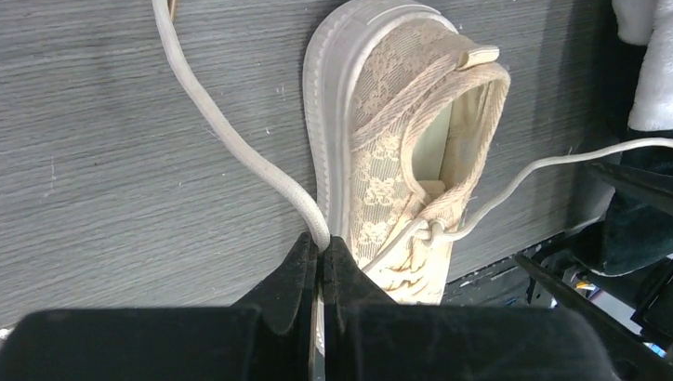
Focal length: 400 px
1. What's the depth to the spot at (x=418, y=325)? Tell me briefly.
It's roughly 3.3 cm from the lens.
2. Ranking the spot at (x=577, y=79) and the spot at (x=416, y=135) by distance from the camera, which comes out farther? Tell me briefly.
It would be the spot at (x=577, y=79).
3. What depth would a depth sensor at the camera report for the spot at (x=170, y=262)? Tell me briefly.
Close to 22.1 cm.
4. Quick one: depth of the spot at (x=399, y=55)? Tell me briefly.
Roughly 16.6 cm.
